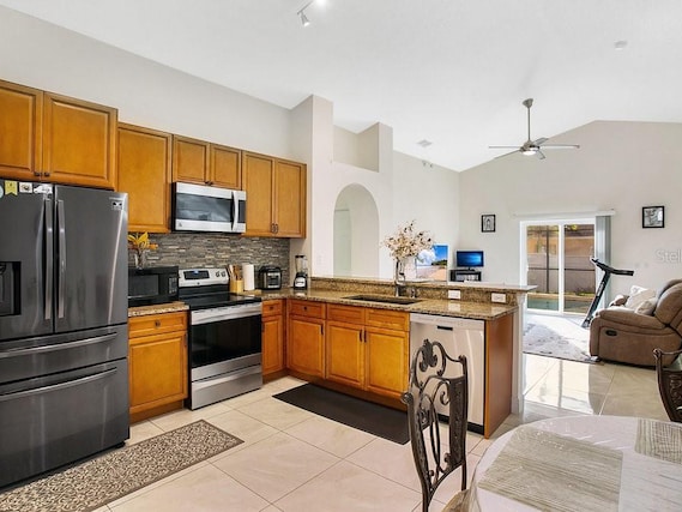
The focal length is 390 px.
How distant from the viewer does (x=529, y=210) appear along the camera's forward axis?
813 centimetres

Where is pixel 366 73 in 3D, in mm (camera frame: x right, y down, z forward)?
(280, -2015, 4298)

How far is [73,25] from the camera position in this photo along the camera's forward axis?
314cm

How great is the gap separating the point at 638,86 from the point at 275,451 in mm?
6328

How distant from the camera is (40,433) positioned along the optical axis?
92.0 inches

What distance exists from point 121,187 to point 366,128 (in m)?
3.59

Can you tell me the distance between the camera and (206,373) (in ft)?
11.0

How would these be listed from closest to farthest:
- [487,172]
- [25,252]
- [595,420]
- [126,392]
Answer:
[595,420] → [25,252] → [126,392] → [487,172]

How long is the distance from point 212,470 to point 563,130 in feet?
26.4

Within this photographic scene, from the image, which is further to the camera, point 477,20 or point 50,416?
point 477,20

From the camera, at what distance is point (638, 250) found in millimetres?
6879

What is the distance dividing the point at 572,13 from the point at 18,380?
5.11 metres

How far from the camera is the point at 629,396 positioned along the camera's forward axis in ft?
12.0

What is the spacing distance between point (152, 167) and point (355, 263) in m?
3.23

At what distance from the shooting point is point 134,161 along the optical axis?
10.7 feet

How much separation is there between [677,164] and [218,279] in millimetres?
7629

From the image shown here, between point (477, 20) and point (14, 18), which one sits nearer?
point (14, 18)

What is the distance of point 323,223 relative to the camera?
4804 mm

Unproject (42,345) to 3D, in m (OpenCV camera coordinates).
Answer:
(-1.77, 0.53, 2.32)

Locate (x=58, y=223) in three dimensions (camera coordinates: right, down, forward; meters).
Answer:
(-1.72, -0.20, 2.38)

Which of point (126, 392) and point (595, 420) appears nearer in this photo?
point (595, 420)

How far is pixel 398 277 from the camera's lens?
388cm

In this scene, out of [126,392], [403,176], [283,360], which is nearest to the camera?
[126,392]
